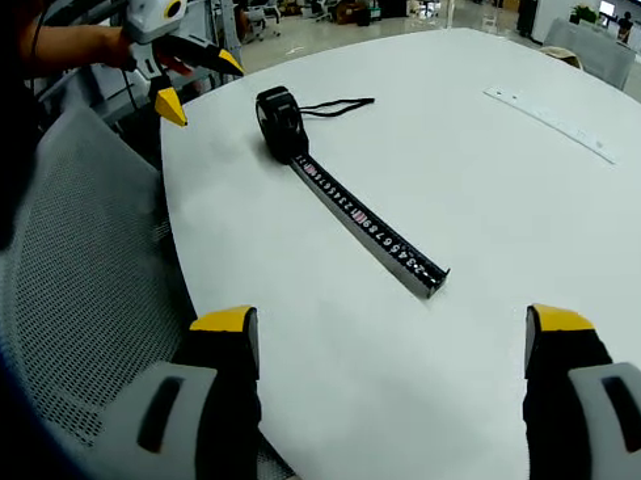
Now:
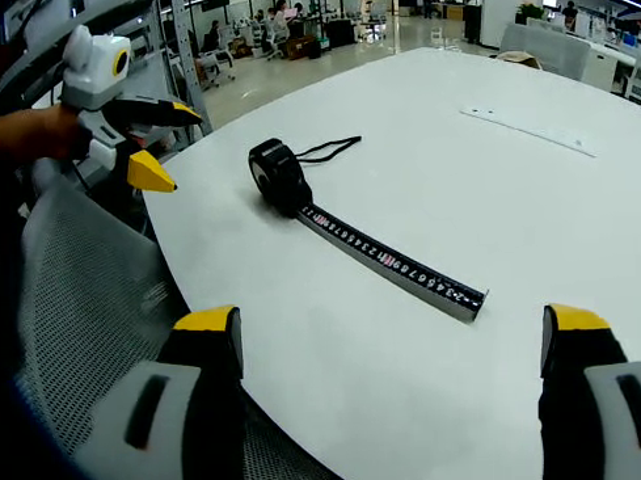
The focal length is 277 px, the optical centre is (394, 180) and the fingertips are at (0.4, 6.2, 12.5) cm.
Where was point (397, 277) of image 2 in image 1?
[364, 236]
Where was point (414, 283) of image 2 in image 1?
[379, 246]
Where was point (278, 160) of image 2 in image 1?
[279, 106]
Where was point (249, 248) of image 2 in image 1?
[241, 187]
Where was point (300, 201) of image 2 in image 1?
[296, 149]
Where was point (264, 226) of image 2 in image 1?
[258, 168]
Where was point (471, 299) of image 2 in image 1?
[431, 274]
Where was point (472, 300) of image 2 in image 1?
[431, 276]
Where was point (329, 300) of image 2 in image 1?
[295, 246]
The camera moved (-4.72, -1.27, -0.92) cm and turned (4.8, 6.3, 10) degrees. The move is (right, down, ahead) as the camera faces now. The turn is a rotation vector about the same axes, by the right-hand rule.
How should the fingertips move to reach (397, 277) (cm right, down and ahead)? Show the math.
Match in image 1: (364, 236)
Lens distortion: small
Without the rotation = (364, 236) rotated by (-4.8, -6.3, -10) degrees = (345, 269)
Parallax in x = 345 − 397 = -52 px
Pixels from centre = 345 − 394 = -49 px
Depth = (focal length × move right − pixels from centre × move ahead) ÷ parallax = (277 × (-4.72) − (-49) × (-0.92)) ÷ (-52) = (-1307.44 − 45.08) ÷ (-52) = -1352.52 ÷ (-52) = 26.0 cm
Right of the camera ≈ 0.3 cm
Down from the camera ≈ 9.5 cm
Offset = (right, down, depth) − fingertips = (0.3, 9.5, 26.0) − (0.4, 6.2, 12.5) = (-0.1, 3.3, 13.5) cm
Would closing now pinch that exact spot? no
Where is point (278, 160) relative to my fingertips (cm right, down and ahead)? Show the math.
Match in image 1: (279, 106)
Lens distortion: too large to triangulate
Estimated depth ≈ 30.6 cm
Right of the camera ≈ -13.7 cm
Down from the camera ≈ -2.3 cm
Offset = (right, down, depth) − fingertips = (-13.7, -2.3, 30.6) − (0.4, 6.2, 12.5) = (-14.1, -8.5, 18.1) cm
Would closing now pinch that exact spot? no
